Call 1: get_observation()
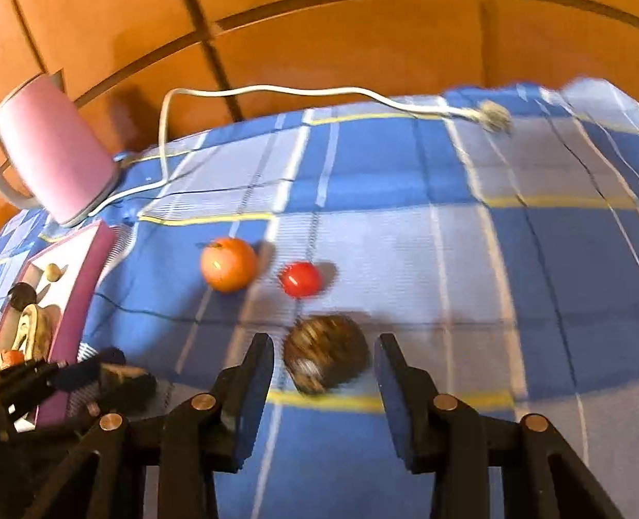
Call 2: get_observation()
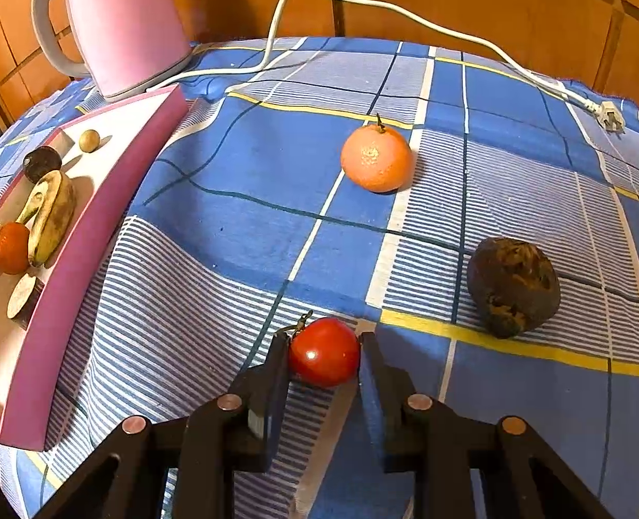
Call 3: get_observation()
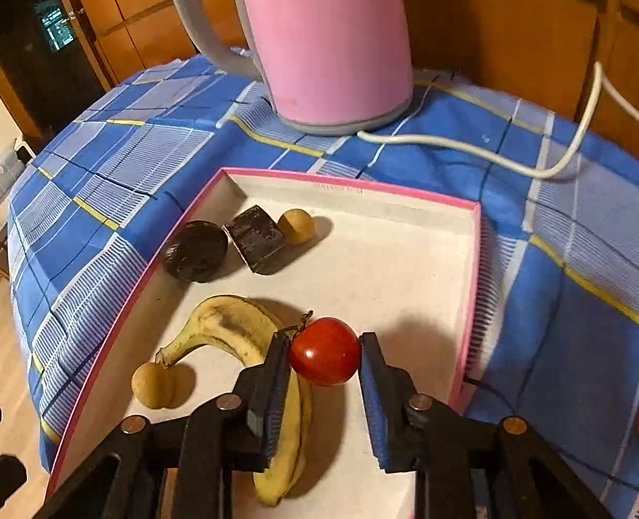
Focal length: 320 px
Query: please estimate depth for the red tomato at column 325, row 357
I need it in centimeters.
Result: The photo places the red tomato at column 325, row 357 at a depth of 10.8 cm.
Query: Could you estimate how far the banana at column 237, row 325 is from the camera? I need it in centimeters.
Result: In this image, the depth of the banana at column 237, row 325 is roughly 15.6 cm.
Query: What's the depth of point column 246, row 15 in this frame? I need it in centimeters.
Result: Looking through the camera, point column 246, row 15 is about 20.6 cm away.
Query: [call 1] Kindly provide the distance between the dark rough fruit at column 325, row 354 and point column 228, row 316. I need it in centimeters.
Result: The real-world distance between the dark rough fruit at column 325, row 354 and point column 228, row 316 is approximately 9.1 cm.
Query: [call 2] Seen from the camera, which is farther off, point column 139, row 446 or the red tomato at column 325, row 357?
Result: Out of point column 139, row 446 and the red tomato at column 325, row 357, the one further from the camera is the red tomato at column 325, row 357.
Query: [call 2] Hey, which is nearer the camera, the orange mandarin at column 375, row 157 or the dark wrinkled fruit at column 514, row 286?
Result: Comparing how far the orange mandarin at column 375, row 157 and the dark wrinkled fruit at column 514, row 286 are from the camera, the nearer is the dark wrinkled fruit.
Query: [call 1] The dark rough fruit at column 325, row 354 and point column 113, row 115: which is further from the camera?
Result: Measured from the camera, the farther of the dark rough fruit at column 325, row 354 and point column 113, row 115 is point column 113, row 115.
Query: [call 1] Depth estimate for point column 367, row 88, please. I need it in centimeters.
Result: The camera depth at point column 367, row 88 is 39.2 cm.
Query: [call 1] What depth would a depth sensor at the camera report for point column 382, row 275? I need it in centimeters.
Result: Measured from the camera, point column 382, row 275 is 21.0 cm away.
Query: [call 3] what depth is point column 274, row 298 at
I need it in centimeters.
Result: The camera is separated from point column 274, row 298 by 19.1 cm.
